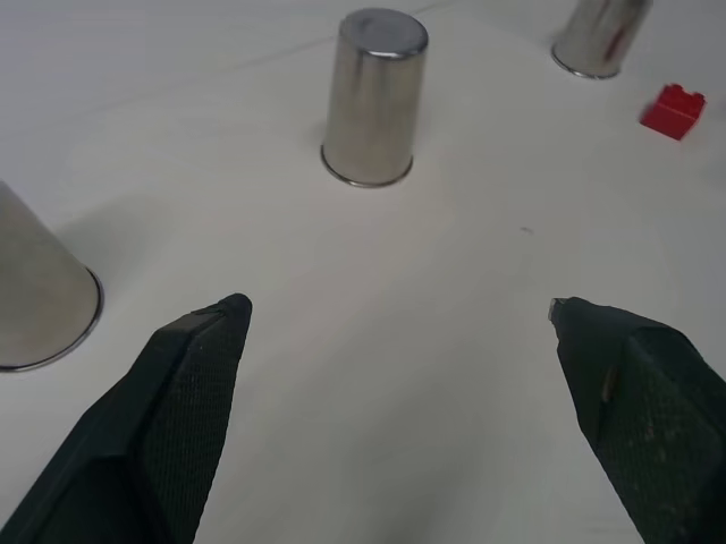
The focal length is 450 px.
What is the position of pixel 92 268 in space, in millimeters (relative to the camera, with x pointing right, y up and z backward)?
(-126, 3, -207)

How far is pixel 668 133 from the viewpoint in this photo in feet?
1.055

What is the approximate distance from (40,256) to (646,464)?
18.2cm

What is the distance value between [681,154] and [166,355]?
36.8 cm

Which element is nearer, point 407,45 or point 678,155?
point 407,45

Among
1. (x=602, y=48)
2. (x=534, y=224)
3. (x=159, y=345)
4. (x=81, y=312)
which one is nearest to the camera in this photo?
(x=159, y=345)

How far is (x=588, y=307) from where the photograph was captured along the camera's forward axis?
88mm

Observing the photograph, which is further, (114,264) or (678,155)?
(678,155)

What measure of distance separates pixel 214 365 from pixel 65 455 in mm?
27

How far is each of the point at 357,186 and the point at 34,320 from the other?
0.542ft

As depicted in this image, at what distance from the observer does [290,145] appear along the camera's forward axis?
0.266 meters

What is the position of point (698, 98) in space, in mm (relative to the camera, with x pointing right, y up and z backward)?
(241, 126, -318)

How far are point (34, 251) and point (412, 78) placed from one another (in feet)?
0.572

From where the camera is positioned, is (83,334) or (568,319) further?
(83,334)

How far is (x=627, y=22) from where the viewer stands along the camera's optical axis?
32.7cm

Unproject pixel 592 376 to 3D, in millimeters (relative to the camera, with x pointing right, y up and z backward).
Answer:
(42, -19, -82)

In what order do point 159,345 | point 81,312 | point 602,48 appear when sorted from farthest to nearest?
1. point 602,48
2. point 81,312
3. point 159,345

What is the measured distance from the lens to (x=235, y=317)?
9.4cm

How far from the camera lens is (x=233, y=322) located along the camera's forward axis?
92 mm

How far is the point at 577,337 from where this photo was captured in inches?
3.42

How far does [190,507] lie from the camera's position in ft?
0.226

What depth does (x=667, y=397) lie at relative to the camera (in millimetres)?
63

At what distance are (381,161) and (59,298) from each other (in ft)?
0.542
